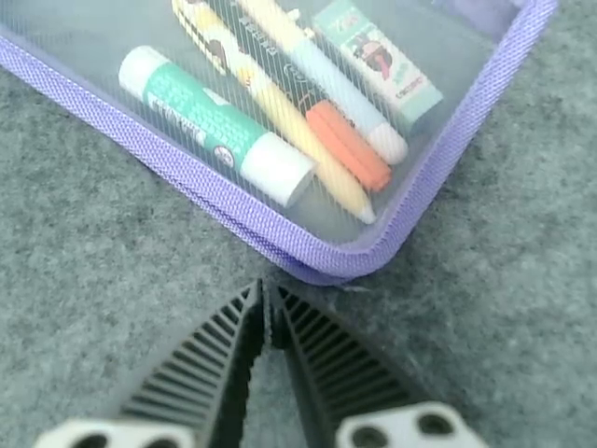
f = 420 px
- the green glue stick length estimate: 8.4 cm
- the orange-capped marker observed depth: 16.8 cm
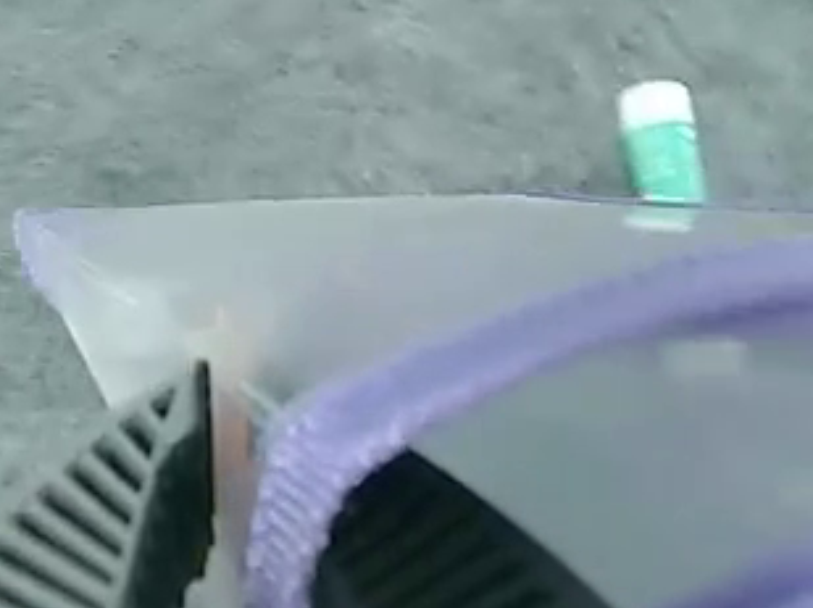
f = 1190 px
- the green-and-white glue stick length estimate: 3.6 cm
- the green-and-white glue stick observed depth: 33.3 cm
